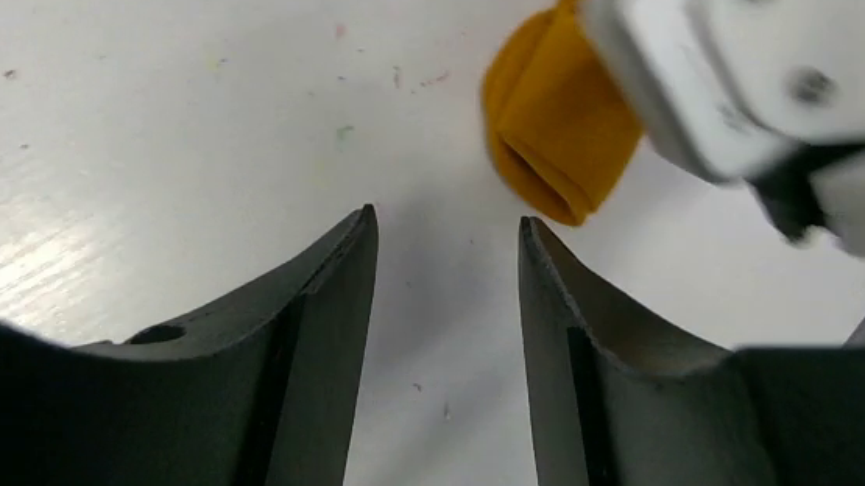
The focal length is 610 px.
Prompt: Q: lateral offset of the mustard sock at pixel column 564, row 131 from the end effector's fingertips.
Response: right 3.9 centimetres

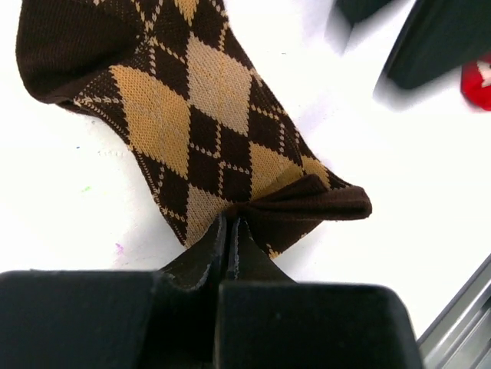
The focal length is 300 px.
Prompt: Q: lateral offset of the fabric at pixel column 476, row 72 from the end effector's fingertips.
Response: right 17.5 centimetres

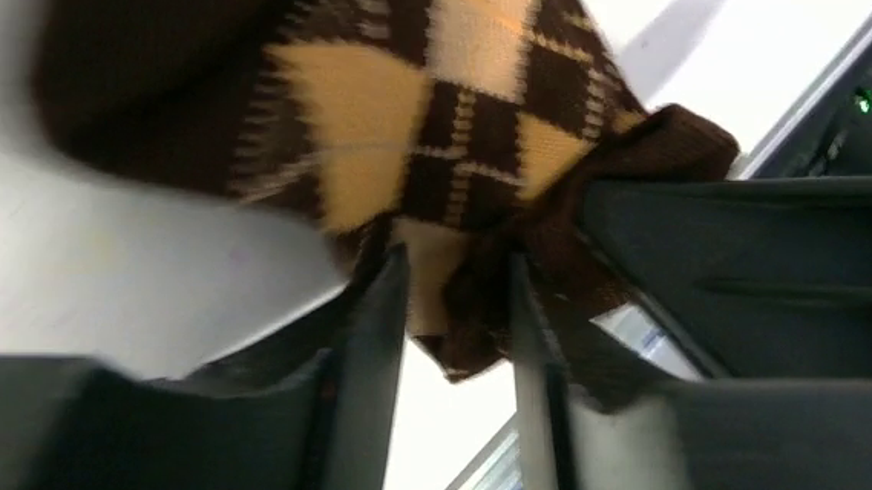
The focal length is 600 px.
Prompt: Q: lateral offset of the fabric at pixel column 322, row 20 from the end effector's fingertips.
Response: left 1.8 centimetres

